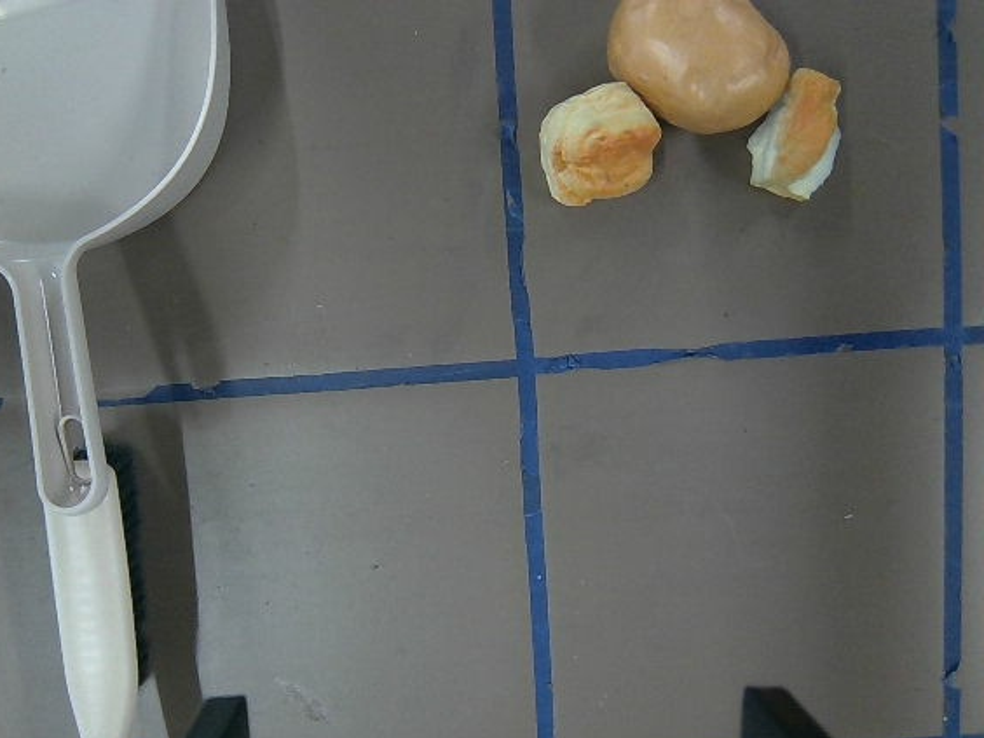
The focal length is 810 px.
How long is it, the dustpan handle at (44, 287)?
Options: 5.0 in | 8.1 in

5.0 in

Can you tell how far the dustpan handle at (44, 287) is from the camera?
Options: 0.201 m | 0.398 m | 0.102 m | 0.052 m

0.398 m

